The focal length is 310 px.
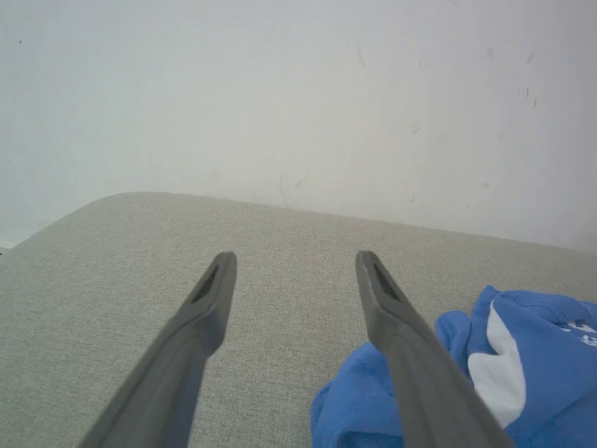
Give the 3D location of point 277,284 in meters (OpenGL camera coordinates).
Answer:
(-0.021, -0.060, -0.302)

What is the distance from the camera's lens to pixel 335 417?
165 millimetres

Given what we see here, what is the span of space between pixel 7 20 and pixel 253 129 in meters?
0.504

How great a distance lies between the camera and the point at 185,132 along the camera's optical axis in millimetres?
602

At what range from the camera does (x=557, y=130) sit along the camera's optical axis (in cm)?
50.0

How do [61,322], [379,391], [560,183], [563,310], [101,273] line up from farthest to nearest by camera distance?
[560,183], [101,273], [61,322], [563,310], [379,391]

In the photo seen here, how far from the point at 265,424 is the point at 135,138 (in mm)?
611

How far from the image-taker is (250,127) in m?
0.578

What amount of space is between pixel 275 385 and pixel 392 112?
0.475 meters

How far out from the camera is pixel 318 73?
512mm

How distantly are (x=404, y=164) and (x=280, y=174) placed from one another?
244mm

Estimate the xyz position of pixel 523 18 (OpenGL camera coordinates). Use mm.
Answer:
(340, 312, -427)

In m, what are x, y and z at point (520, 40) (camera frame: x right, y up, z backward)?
(0.344, 0.286, -0.442)

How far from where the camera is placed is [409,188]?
0.593 m

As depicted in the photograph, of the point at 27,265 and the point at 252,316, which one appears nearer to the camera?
the point at 252,316

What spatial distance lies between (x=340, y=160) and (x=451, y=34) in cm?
27.1

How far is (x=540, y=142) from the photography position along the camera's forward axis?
20.24 inches

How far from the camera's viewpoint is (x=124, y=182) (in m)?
0.682

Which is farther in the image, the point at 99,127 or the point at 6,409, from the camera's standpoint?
the point at 99,127

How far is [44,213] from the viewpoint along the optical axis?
762 mm

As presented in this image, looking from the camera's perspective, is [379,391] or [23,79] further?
[23,79]

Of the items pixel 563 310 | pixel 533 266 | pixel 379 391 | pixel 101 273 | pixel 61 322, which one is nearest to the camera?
pixel 379 391

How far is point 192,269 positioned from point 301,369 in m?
0.159
